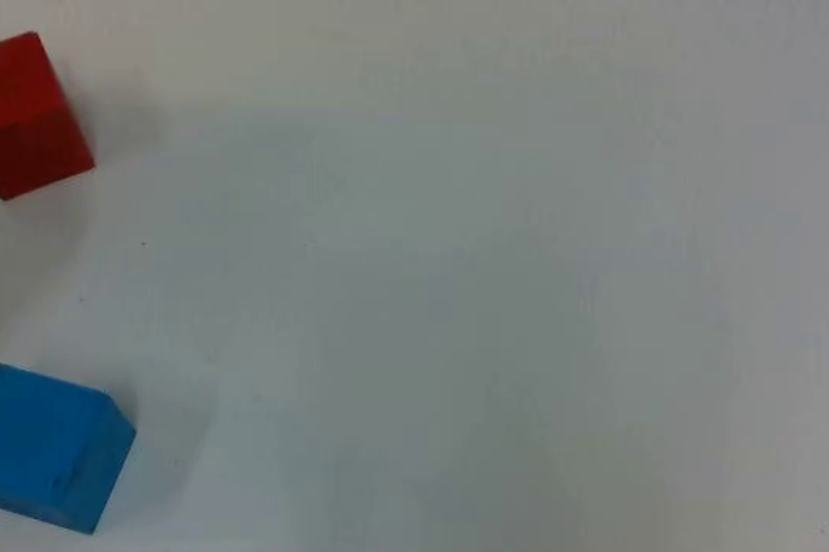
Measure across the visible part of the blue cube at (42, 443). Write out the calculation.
Actual span ≈ 5.7 cm
Endpoints: (14, 511), (68, 383)
Span in pixels = sqrt((68 - 14)^2 + (511 - 383)^2) = 139 px
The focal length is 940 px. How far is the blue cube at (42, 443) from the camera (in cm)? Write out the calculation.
Depth = focal length * actual span / span in pixels = 940 * 5.7 / 139 = 38.5 cm
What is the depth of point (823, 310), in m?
0.440
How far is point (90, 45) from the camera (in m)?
0.503
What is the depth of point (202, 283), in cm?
44.9
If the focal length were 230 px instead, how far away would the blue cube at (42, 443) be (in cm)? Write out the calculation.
Depth = focal length * actual span / span in pixels = 230 * 5.7 / 139 = 9.4 cm
